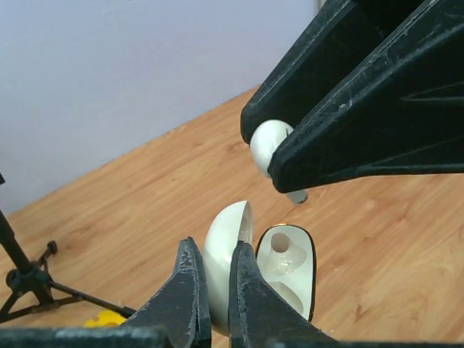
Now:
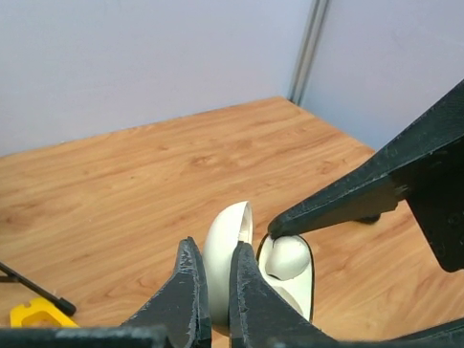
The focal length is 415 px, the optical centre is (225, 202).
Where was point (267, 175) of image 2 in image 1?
hidden
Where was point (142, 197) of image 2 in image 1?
[185, 196]
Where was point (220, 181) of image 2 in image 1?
hidden
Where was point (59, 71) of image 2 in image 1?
[82, 98]
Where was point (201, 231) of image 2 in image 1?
hidden
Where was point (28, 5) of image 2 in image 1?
[37, 45]
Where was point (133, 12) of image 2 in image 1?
[134, 22]
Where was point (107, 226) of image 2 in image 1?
[157, 230]
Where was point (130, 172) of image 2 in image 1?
[170, 175]
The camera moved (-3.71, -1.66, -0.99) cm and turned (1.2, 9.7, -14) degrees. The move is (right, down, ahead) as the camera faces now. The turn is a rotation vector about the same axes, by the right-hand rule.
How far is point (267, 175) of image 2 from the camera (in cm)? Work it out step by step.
Same point in image 1: hidden, so can't triangulate
Depth ≈ 71.9 cm
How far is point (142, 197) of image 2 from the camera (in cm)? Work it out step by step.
Same point in image 1: (185, 196)
Lens distortion: small
Without the rotation = (185, 196) rotated by (-1.2, -9.7, 14) degrees = (115, 186)
Parallax in x = 115 - 142 = -27 px
Pixels from centre = 115 - 225 = -110 px
Depth = (focal length × move right - pixels from centre × move ahead) / parallax = (415 × (-3.71) - (-110) × (-0.99)) / (-27) = (-1539.65 - 108.9) / (-27) = -1648.55 / (-27) = 61.1 cm
